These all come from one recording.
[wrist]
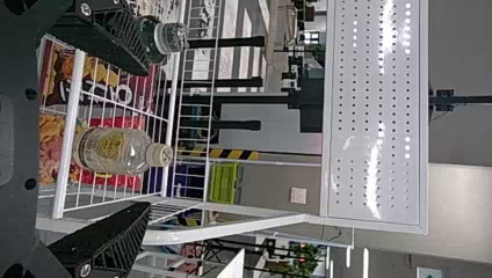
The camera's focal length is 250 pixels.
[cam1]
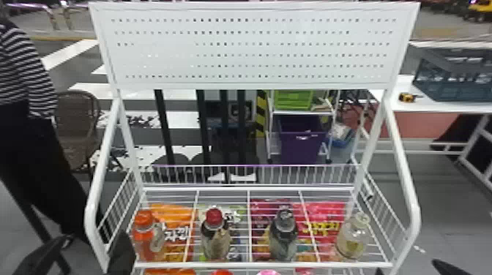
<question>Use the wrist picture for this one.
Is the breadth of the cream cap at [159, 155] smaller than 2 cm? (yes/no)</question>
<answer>No.</answer>
